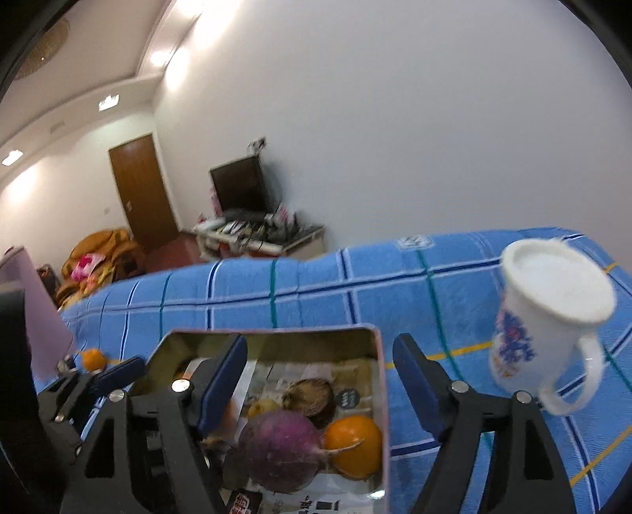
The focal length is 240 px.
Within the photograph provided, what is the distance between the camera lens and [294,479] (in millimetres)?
97

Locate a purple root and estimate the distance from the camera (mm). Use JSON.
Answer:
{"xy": [281, 447], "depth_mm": 103}

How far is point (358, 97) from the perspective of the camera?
98.1 centimetres

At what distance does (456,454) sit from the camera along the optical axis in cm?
4.4

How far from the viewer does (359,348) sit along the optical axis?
0.613 feet

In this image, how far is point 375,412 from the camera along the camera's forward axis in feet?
0.503

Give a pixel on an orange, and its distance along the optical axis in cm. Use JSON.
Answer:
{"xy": [354, 439], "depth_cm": 11.0}

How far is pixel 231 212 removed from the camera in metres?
2.037

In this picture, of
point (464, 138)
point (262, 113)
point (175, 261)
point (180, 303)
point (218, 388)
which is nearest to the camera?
point (218, 388)

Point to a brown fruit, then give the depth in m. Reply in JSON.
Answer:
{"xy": [308, 395], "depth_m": 0.154}

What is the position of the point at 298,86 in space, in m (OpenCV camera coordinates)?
(-0.123, -1.125, 1.149)

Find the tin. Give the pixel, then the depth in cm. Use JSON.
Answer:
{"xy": [277, 334], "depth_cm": 18.9}

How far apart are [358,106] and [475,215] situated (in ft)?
2.569

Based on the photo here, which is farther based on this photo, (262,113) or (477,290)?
(262,113)

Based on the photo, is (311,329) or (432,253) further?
(432,253)

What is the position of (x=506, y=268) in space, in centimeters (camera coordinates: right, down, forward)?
(12.0, -0.2, 12.1)

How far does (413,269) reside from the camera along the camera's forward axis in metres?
0.223

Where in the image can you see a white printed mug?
(549, 316)

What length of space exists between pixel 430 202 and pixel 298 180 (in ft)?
2.909

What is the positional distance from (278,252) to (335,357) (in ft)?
3.961

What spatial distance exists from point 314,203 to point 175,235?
3627mm

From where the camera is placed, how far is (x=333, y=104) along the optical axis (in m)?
1.090
